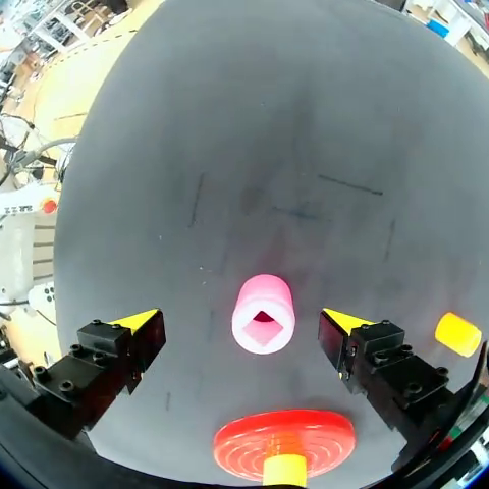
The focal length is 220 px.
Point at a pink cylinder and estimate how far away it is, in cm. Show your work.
Location: (273, 300)
Endpoints: (233, 314), (293, 314)
Size in pixels = 293 - 233 = 60 px
Physical size ≈ 3.3 cm
Distance from the camera = focal length × physical size / size in pixels = 220 × 3.3 / 60 = 12.1 cm
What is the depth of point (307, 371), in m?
0.16
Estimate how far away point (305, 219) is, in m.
0.15
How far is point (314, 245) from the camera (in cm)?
15.1
